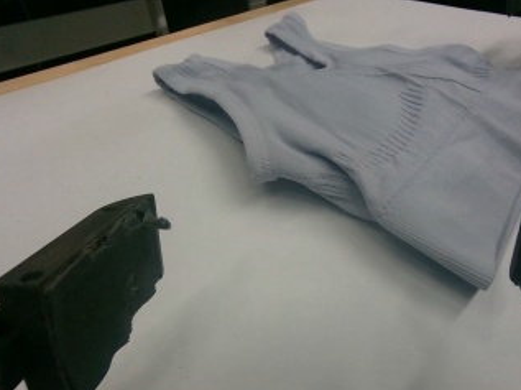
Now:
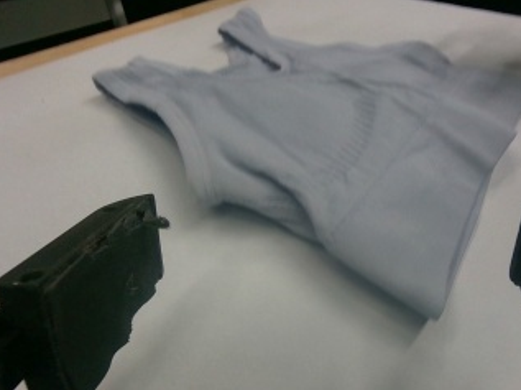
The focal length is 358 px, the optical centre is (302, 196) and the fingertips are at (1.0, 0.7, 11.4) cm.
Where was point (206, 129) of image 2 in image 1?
[262, 113]
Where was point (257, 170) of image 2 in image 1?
[311, 150]
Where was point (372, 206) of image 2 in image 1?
[421, 185]
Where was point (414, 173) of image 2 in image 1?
[461, 159]
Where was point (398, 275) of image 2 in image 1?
[448, 246]
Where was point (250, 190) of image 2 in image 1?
[305, 167]
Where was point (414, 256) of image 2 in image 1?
[462, 232]
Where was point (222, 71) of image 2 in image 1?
[271, 68]
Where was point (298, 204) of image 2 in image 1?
[350, 181]
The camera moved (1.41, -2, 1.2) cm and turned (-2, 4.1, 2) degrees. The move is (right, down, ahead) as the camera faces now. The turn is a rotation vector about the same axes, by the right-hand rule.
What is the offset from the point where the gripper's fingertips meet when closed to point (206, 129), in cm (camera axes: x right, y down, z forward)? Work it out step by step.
Match in image 1: (262, 113)
Lens distortion: small
Without the rotation = (262, 113) rotated by (2, -4.1, -2) degrees = (232, 101)
Shift in y = 101 - 129 = -28 px
Pixels from centre = 101 - 196 = -95 px
Depth = (focal length * move down - pixels from centre * move ahead) / shift = (358 * (-2) - (-95) * 1.2) / (-28) = (-716 - (-114)) / (-28) = -602 / (-28) = 21.5 cm
Right of the camera = (x - centre x) * depth / focal length = (206 - 302) * 21.5 / 358 = -5.8 cm
Down from the camera = (y - centre y) * depth / focal length = (129 - 196) * 21.5 / 358 = -4.0 cm
Offset = (right, down, depth) - fingertips = (-5.8, -4.0, 21.5) - (1.0, 0.7, 11.4) = (-6.8, -4.7, 10.1) cm
If I closed now, would that point be between the fingertips? no
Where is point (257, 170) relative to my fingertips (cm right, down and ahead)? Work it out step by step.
Match in image 1: (311, 150)
Lens distortion: small
Without the rotation = (311, 150) rotated by (2, -4.1, -2) degrees = (284, 137)
Shift in y = 137 - 170 = -33 px
Pixels from centre = 137 - 196 = -59 px
Depth = (focal length * move down - pixels from centre * move ahead) / shift = (358 * (-2) - (-59) * 1.2) / (-33) = (-716 - (-70.8)) / (-33) = -645.2 / (-33) = 19.6 cm
Right of the camera = (x - centre x) * depth / focal length = (257 - 302) * 19.6 / 358 = -2.5 cm
Down from the camera = (y - centre y) * depth / focal length = (170 - 196) * 19.6 / 358 = -1.4 cm
Offset = (right, down, depth) - fingertips = (-2.5, -1.4, 19.6) - (1.0, 0.7, 11.4) = (-3.5, -2.1, 8.2) cm
If I closed now, would that point be between the fingertips? no
